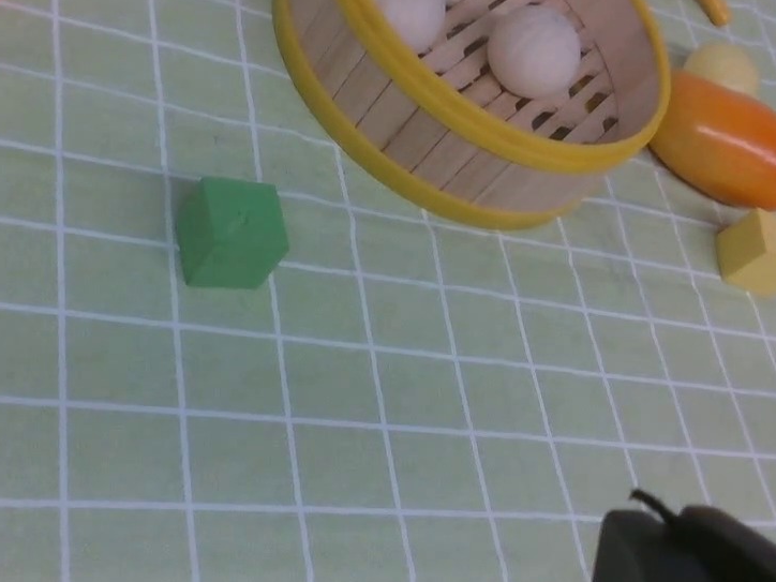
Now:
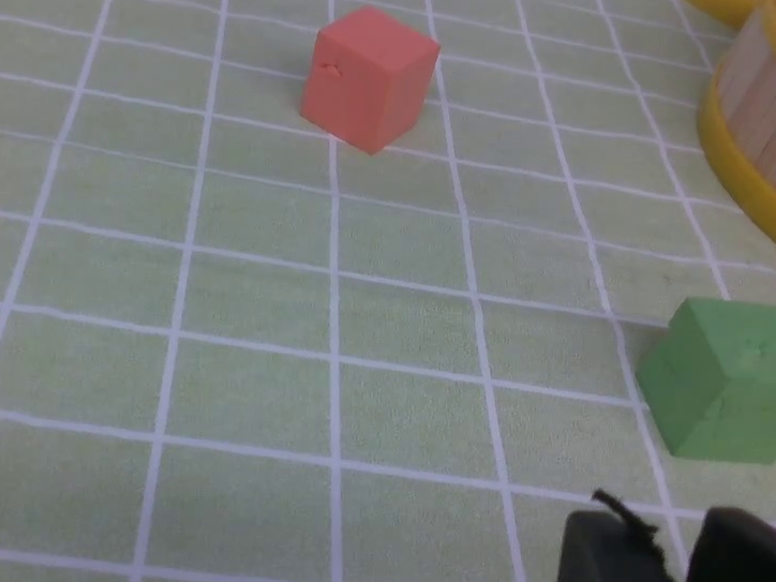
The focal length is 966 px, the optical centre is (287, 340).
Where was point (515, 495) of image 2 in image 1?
[68, 318]
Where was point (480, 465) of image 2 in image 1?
[47, 296]
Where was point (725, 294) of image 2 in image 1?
[256, 155]
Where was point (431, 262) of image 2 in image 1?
[26, 121]
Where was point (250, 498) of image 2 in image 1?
out of view
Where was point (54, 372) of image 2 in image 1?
out of view
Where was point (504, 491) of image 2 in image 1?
[60, 315]
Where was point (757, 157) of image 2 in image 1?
[300, 36]
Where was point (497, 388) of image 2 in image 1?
[67, 234]
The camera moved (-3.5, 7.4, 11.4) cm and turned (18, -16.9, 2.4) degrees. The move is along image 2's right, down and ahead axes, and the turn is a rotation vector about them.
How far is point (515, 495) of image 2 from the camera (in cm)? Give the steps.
Same point in image 1: (68, 318)
Lens distortion: small
With the camera's turn undone = (68, 318) rotated by (-18, 16.9, -2.4) degrees = (362, 632)
Shift in x = 362 − 515 = -153 px
Pixels from centre = 362 − 287 = 75 px
Depth = (focal length × move right − pixels from centre × move ahead) / shift = (966 × (-3.5) − 75 × 11.4) / (-153) = (-3381 − 855) / (-153) = -4236 / (-153) = 27.7 cm
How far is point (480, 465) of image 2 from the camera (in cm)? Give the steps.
Same point in image 1: (47, 296)
Lens distortion: small
With the camera's turn undone = (47, 296) rotated by (-18, 16.9, -2.4) degrees = (340, 609)
Shift in y = 609 − 465 = 144 px
Pixels from centre = 609 − 340 = 269 px
Depth = (focal length × move down − pixels from centre × move ahead) / shift = (966 × 7.4 − 269 × 11.4) / 144 = (7148.4 − 3066.6) / 144 = 4081.8 / 144 = 28.3 cm
